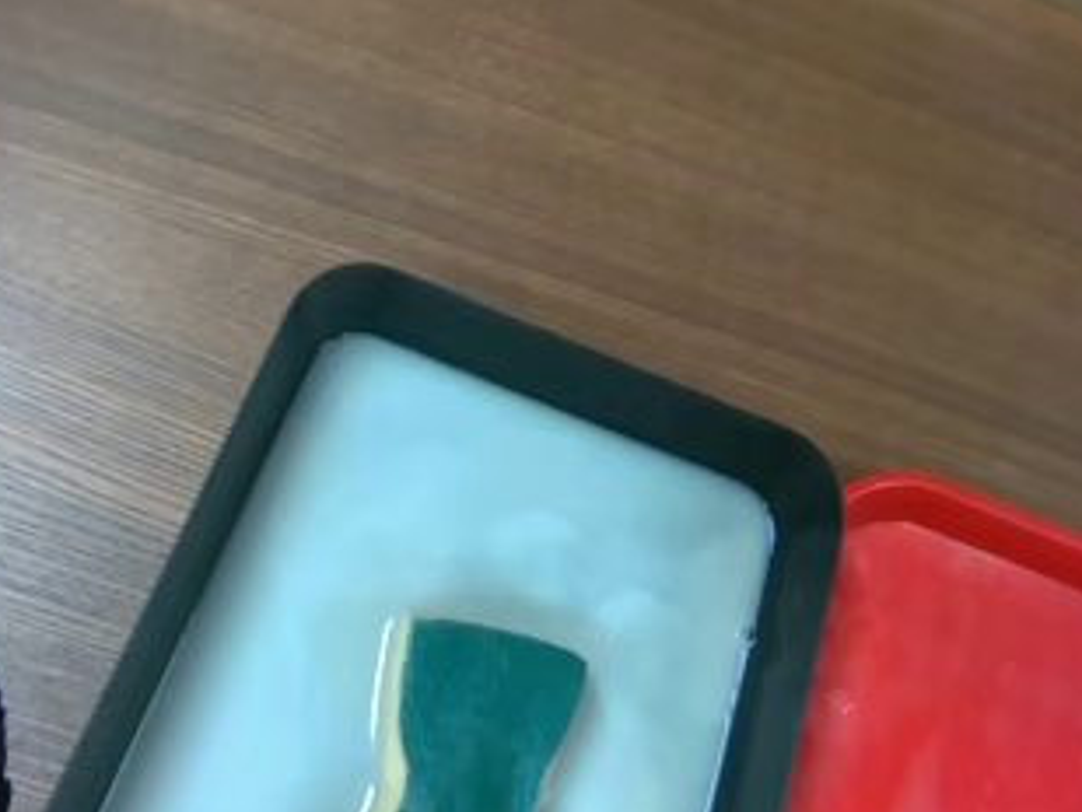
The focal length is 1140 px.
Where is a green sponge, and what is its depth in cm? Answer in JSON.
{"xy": [477, 684], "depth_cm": 32.5}
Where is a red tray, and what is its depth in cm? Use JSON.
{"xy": [968, 810], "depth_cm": 36.8}
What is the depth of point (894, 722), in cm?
37.6
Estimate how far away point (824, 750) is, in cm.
36.7
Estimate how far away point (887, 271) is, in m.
0.457
